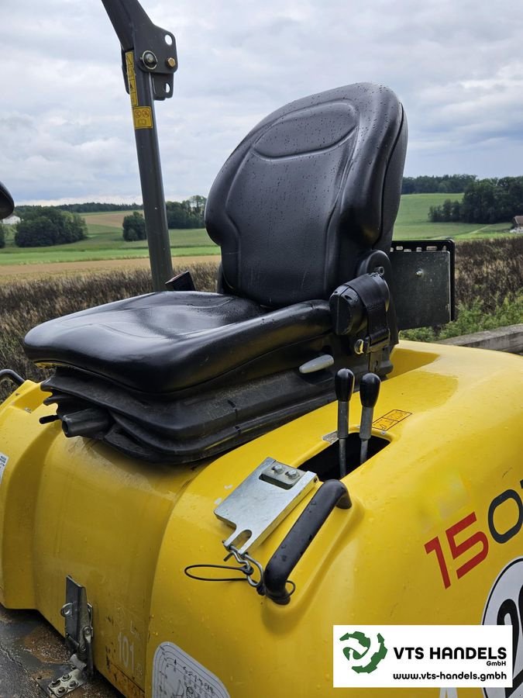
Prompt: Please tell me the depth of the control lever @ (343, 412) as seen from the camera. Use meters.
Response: 1.38 meters

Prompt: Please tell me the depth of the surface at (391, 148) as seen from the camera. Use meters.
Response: 1.74 meters

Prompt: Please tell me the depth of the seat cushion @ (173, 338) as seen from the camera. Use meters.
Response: 1.52 meters

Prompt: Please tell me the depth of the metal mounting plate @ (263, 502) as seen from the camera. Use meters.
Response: 1.31 meters

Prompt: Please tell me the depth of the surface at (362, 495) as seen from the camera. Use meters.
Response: 1.33 meters

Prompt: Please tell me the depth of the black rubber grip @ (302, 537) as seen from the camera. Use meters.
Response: 1.21 meters

